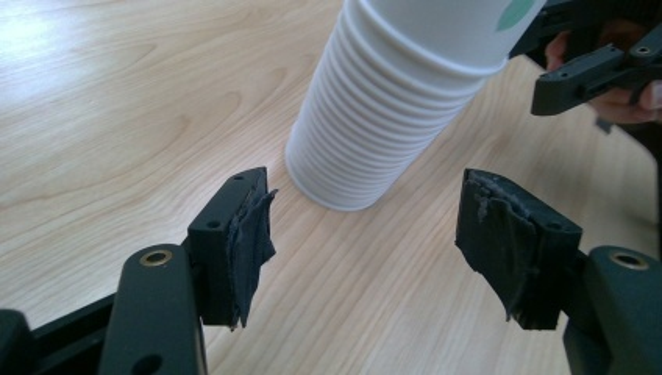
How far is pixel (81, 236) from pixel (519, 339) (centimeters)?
Somewhere around 24.6 centimeters.
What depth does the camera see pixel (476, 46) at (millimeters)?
It's about 124 millimeters away.
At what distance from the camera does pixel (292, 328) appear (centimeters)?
16.4 centimeters from the camera.
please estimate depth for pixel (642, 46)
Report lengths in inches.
Around 6.5 inches.
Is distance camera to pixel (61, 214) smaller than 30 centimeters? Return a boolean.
true
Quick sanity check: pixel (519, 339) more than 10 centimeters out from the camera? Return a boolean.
true
